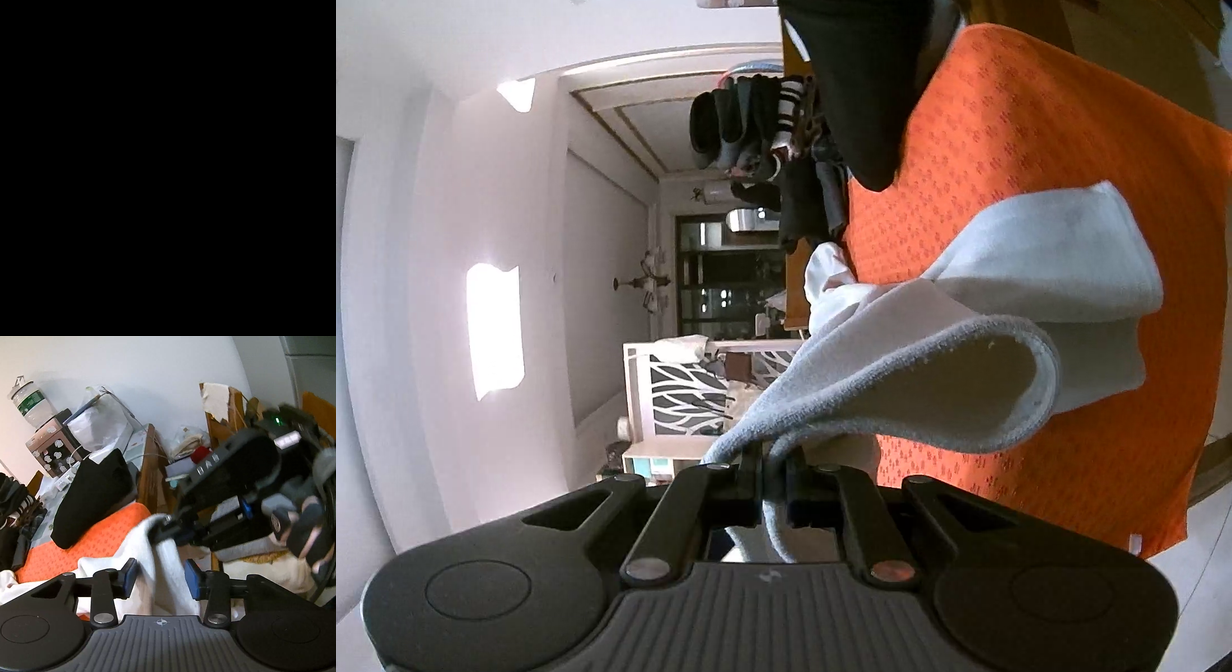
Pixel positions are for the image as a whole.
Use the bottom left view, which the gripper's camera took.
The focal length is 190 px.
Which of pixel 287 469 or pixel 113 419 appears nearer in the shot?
pixel 287 469

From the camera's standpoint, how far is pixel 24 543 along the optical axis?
69.4cm

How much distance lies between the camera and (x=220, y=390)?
79.6cm

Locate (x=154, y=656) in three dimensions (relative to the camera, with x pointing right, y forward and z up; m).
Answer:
(-0.004, 0.042, -0.043)

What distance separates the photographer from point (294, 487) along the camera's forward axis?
0.455 ft

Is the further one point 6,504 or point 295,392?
point 6,504

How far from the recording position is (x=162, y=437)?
3.999 feet

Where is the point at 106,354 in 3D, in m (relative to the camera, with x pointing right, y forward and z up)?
(-0.340, 0.823, 0.863)

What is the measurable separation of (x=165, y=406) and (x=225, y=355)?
50.4 centimetres

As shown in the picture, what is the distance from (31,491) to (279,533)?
1.411 metres

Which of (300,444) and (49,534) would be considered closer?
(300,444)

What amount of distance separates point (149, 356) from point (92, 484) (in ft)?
2.804

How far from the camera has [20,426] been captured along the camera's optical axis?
1017 millimetres

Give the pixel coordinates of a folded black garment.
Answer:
[92,496]

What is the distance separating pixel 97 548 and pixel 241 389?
1.197 meters

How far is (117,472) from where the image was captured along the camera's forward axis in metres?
0.588

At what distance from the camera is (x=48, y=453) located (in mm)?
976

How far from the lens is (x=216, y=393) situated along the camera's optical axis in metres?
0.851
